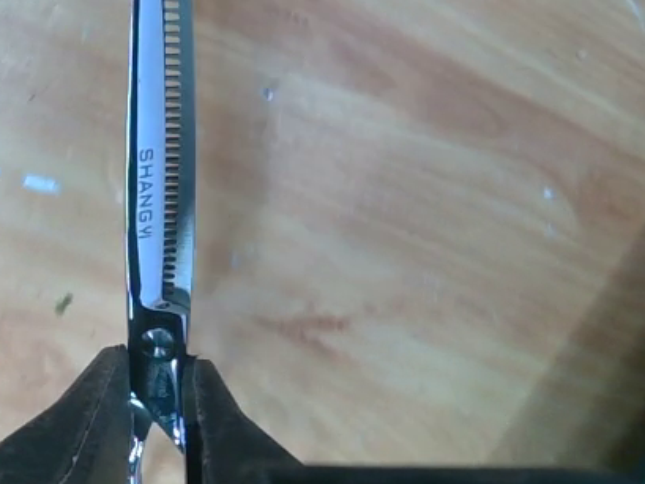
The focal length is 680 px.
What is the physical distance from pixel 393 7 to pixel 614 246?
0.263 ft

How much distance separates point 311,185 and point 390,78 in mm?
28

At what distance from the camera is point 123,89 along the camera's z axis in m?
0.140

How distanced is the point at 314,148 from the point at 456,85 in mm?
32

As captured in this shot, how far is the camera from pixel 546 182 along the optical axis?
0.167 meters

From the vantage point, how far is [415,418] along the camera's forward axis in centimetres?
19.1

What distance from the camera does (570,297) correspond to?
182 millimetres

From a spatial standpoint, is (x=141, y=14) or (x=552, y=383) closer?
(x=141, y=14)

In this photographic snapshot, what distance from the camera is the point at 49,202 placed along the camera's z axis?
147mm

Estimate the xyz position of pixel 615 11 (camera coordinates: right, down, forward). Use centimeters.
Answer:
(5.7, -4.6, 15.3)

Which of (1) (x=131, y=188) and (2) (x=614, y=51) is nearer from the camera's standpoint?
(1) (x=131, y=188)

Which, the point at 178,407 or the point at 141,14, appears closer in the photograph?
the point at 141,14

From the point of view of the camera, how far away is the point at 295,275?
0.544ft

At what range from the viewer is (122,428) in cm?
11.7

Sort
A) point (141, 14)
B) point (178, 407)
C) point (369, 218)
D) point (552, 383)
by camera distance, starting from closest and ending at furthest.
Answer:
point (141, 14), point (178, 407), point (369, 218), point (552, 383)

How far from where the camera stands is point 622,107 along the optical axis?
16.2cm

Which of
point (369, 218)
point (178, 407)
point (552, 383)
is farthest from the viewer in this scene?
point (552, 383)

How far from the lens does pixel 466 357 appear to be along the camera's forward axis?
0.605 ft

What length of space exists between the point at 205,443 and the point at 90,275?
8.1 cm

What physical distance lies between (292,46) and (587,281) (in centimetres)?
9.4

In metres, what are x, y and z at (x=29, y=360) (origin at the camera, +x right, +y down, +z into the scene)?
(-0.075, 0.030, 0.163)

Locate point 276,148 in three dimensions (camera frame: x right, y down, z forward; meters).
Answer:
(-0.011, -0.020, 0.152)
